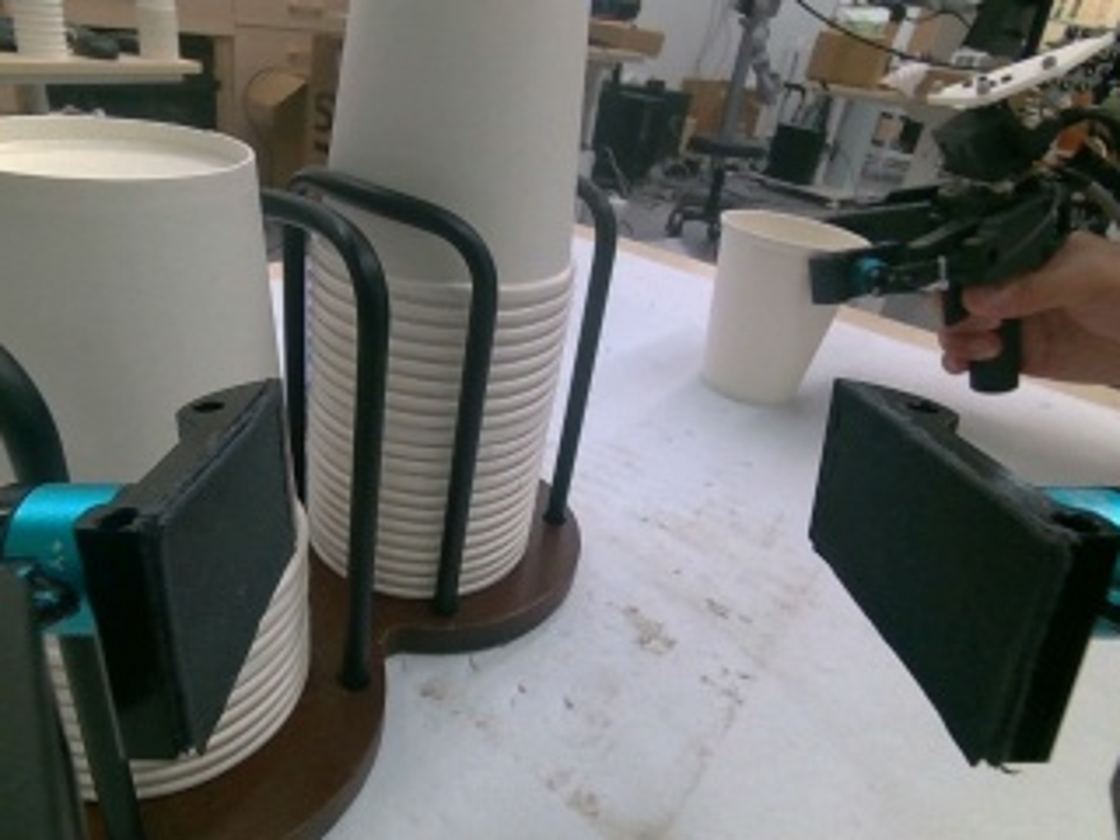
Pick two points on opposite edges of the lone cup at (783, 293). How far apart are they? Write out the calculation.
True span ≈ 10.5 cm
Endpoints: (769, 405), (794, 214)
Span in pixels = √((794 − 769)² + (405 − 214)²) = 193 px
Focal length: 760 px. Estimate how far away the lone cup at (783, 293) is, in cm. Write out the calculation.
Depth = focal length × true span ÷ span in pixels = 760 × 10.5 ÷ 193 = 41.3 cm
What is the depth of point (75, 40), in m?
1.424
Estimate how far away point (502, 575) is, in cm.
24.5
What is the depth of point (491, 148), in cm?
17.4
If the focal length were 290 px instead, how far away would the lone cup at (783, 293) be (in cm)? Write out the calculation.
Depth = focal length × true span ÷ span in pixels = 290 × 10.5 ÷ 193 = 15.8 cm
